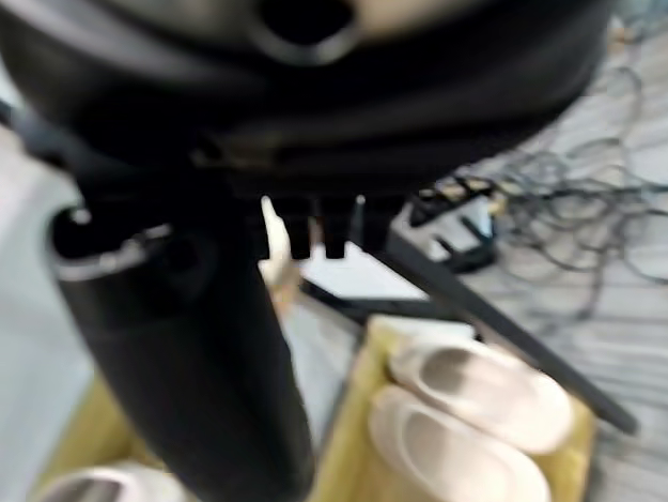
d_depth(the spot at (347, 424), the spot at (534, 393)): 157 mm.
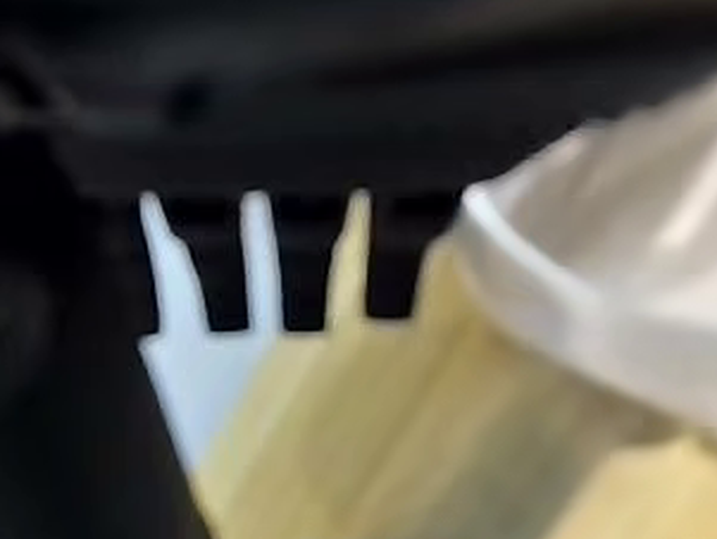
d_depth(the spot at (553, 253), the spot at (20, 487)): 133 mm.
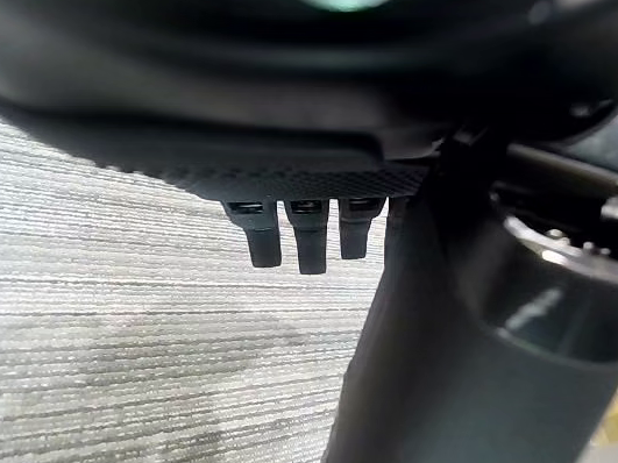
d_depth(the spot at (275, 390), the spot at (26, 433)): 60 mm.
